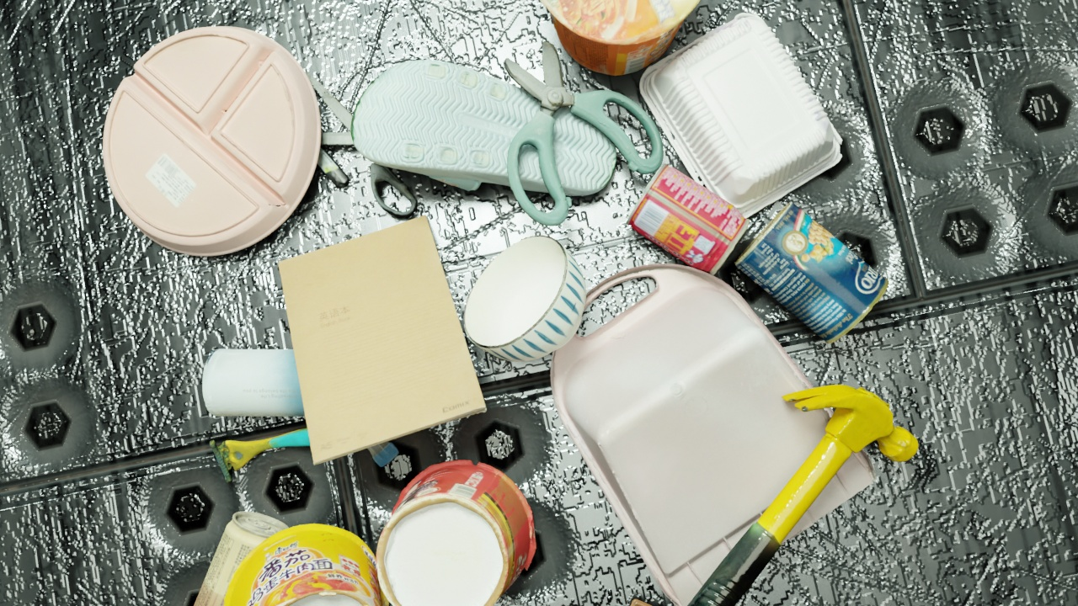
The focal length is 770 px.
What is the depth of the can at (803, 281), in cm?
68.8
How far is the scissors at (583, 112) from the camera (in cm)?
69.8
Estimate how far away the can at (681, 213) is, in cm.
70.3
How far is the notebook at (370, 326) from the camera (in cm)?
69.2
